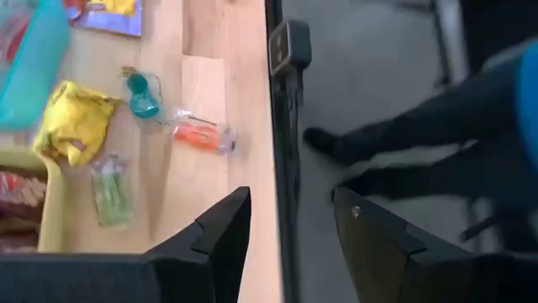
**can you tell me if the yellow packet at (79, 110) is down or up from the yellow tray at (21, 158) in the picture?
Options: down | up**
up

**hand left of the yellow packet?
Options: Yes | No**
No

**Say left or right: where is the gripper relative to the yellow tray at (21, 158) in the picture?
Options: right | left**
right

